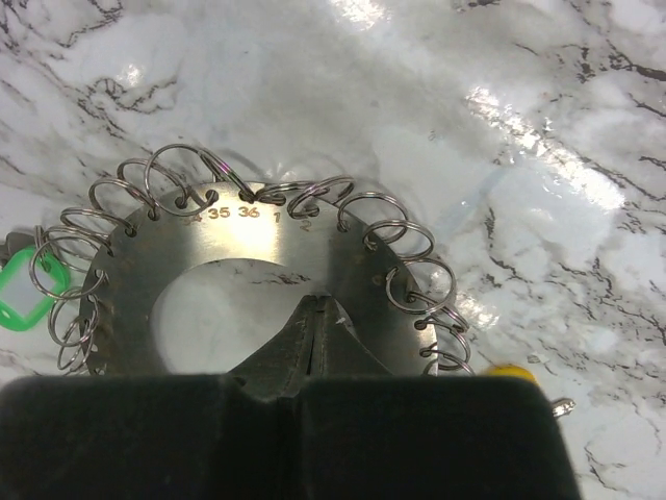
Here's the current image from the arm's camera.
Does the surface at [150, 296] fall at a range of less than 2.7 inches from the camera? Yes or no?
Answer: No
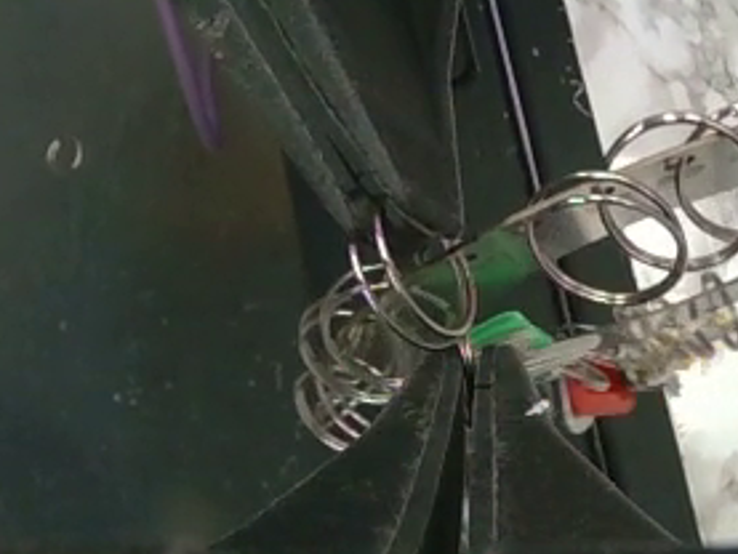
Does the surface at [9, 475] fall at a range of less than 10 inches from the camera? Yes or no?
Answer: No
